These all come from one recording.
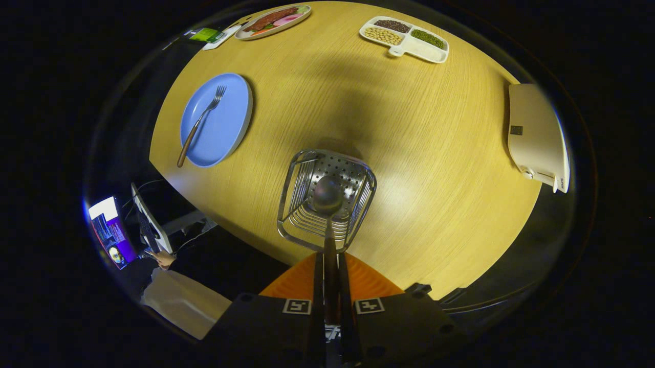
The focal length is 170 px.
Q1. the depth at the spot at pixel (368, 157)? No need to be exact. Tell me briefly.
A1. Estimated at 214 millimeters.

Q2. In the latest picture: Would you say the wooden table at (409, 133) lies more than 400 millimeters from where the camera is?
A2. No.

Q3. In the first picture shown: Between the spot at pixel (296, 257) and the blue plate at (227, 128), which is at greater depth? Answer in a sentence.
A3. The spot at pixel (296, 257) is deeper.

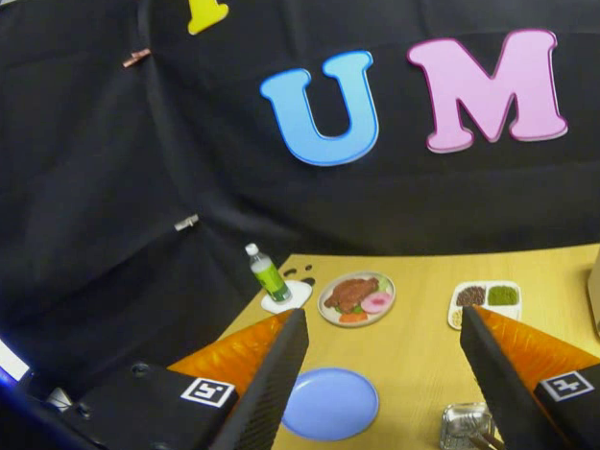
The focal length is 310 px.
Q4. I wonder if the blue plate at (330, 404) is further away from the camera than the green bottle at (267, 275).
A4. No.

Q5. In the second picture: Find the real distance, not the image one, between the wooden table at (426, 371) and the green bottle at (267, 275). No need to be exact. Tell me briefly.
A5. Straight line: 465 millimeters.

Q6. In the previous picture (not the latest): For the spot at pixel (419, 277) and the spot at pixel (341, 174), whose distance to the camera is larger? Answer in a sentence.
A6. The spot at pixel (419, 277) lies farther out.

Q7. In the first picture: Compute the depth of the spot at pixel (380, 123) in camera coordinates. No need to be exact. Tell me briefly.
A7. About 200 millimeters from the camera.

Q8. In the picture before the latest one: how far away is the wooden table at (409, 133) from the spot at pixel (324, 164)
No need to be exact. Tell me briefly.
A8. Estimated: 126 millimeters.

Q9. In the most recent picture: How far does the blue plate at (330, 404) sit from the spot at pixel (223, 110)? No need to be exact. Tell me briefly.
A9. Best guess: 933 millimeters.

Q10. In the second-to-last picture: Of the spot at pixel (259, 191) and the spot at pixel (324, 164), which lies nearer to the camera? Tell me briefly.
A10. The spot at pixel (324, 164), it seems.

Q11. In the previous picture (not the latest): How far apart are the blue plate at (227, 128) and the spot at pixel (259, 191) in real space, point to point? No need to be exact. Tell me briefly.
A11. Around 141 millimeters, point to point.

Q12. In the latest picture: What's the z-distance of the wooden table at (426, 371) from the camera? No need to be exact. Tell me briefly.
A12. Somewhere near 497 millimeters.

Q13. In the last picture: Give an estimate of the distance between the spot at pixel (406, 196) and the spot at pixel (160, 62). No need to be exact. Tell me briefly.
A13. Roughly 1021 millimeters in a straight line.

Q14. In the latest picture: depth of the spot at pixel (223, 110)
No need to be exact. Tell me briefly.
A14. Looks like 918 millimeters.

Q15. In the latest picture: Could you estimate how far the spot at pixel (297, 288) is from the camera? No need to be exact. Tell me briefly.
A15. Close to 901 millimeters.

